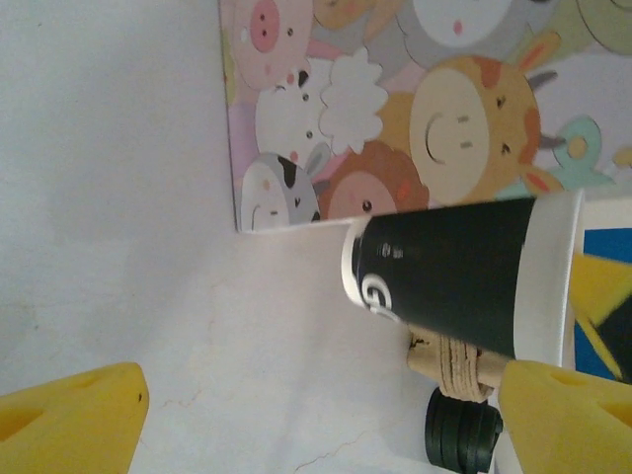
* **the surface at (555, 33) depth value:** 13 cm
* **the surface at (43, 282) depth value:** 15 cm
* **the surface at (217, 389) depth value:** 21 cm
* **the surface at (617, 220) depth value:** 76 cm
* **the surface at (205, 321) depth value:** 21 cm
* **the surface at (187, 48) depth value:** 20 cm
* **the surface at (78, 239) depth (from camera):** 16 cm
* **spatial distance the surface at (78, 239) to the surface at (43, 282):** 2 cm
